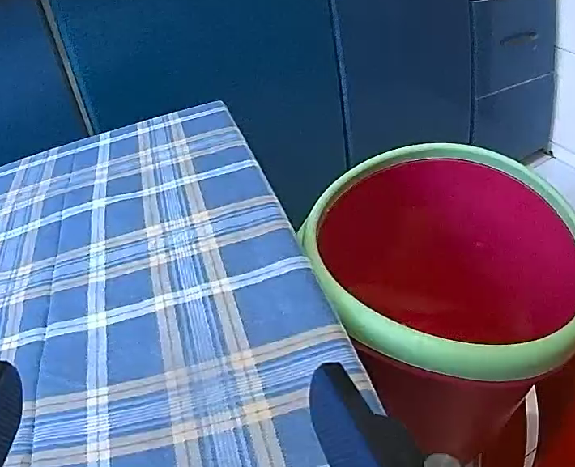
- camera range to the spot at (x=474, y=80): 108.9 cm
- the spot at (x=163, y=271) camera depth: 34.6 cm
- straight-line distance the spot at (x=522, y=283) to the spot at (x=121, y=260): 37.5 cm
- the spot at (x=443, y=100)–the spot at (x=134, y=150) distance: 79.1 cm
